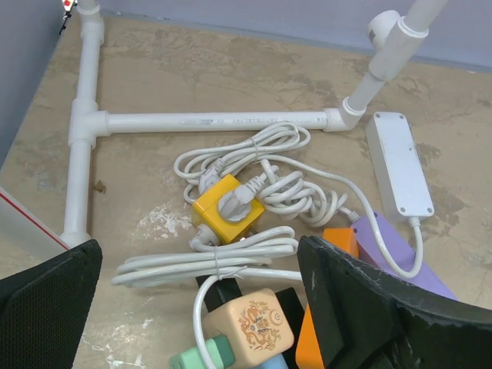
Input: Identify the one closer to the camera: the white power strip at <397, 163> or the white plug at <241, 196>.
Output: the white plug
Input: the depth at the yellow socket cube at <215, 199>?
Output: roughly 35.3cm
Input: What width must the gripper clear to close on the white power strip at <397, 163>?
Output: roughly 5.8cm
